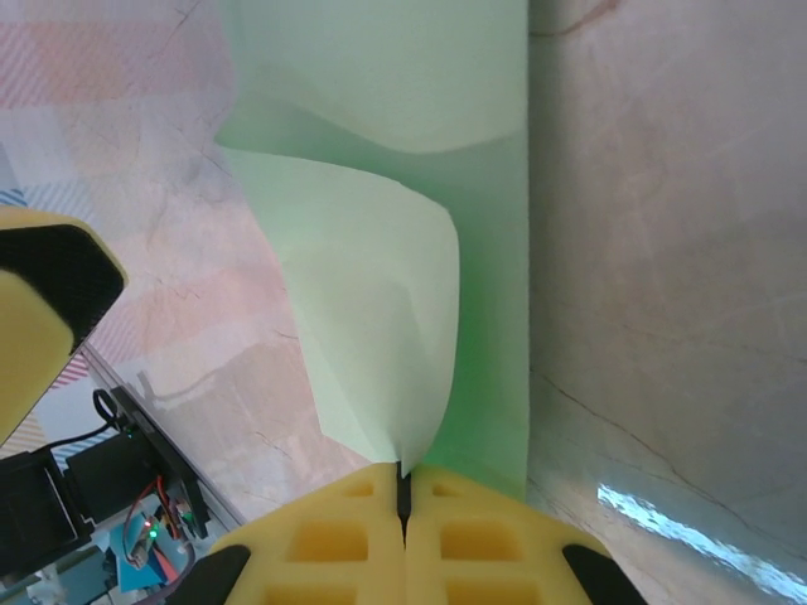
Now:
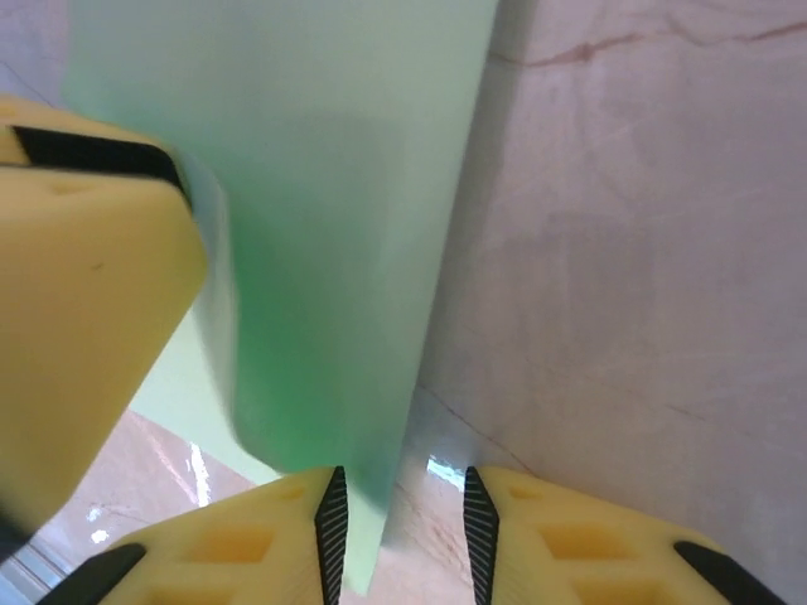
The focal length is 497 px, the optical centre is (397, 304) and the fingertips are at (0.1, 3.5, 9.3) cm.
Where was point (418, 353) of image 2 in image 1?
[523, 337]
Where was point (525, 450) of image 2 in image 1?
[645, 430]
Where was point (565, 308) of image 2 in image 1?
[653, 264]
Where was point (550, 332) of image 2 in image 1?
[643, 292]
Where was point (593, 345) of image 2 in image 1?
[692, 300]
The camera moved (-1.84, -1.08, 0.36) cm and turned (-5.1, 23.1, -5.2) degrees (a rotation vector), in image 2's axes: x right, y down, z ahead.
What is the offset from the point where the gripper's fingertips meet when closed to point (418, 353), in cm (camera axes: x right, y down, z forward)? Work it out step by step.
Same point in image 1: (523, 337)
Lens distortion: small
With the camera's turn undone = (523, 337) rotated by (5.1, -23.1, 5.2) degrees = (318, 294)
Parallax in x = 318 - 418 = -100 px
Pixels from centre = 318 - 397 = -79 px
Depth = (focal length · move right - pixels from centre · move ahead) / parallax = (497 · (-1.84) - (-79) · 0.36) / (-100) = (-914.48 - (-28.44)) / (-100) = -886.04 / (-100) = 8.9 cm
Right of the camera = (x - centre x) · depth / focal length = (418 - 397) · 8.9 / 497 = 0.4 cm
Down from the camera = (y - centre y) · depth / focal length = (353 - 304) · 8.9 / 497 = 0.9 cm
Offset = (right, down, depth) - fingertips = (0.4, 0.9, 8.9) - (0.1, 3.5, 9.3) = (0.3, -2.6, -0.4) cm
If I closed now, would that point be between the fingertips? no
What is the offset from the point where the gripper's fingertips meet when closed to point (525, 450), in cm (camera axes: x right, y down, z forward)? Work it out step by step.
Same point in image 1: (645, 430)
Lens distortion: small
With the camera's turn undone = (645, 430) rotated by (5.1, -23.1, 5.2) degrees = (416, 384)
Parallax in x = 416 - 525 = -109 px
Pixels from centre = 416 - 397 = 19 px
Depth = (focal length · move right - pixels from centre · move ahead) / parallax = (497 · (-1.84) - 19 · 0.36) / (-109) = (-914.48 - 6.84) / (-109) = -921.32 / (-109) = 8.5 cm
Right of the camera = (x - centre x) · depth / focal length = (525 - 397) · 8.5 / 497 = 2.2 cm
Down from the camera = (y - centre y) · depth / focal length = (450 - 304) · 8.5 / 497 = 2.5 cm
Offset = (right, down, depth) - fingertips = (2.2, 2.5, 8.5) - (0.1, 3.5, 9.3) = (2.1, -1.0, -0.8) cm
If I closed now, would that point be between the fingertips? maybe
